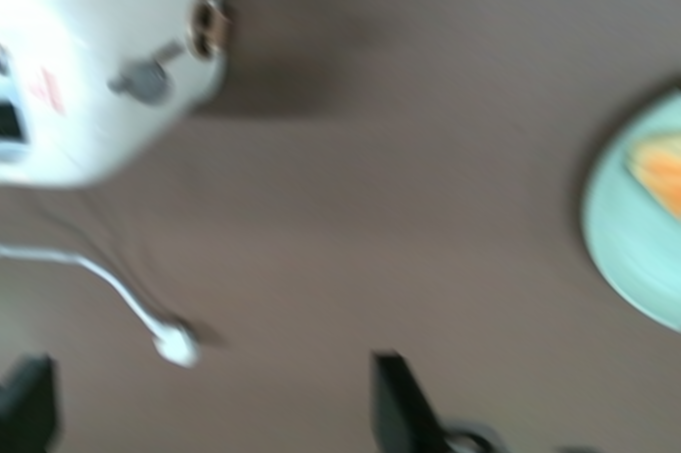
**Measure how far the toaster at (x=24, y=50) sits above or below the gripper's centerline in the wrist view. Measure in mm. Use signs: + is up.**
88

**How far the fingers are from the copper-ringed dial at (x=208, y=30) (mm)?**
270

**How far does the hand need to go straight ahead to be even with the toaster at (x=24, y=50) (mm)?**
146

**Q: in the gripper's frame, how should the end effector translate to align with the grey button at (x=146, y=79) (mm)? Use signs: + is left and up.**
47, 74

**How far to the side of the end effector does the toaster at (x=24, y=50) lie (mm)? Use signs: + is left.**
107

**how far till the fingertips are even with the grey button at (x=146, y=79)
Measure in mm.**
152

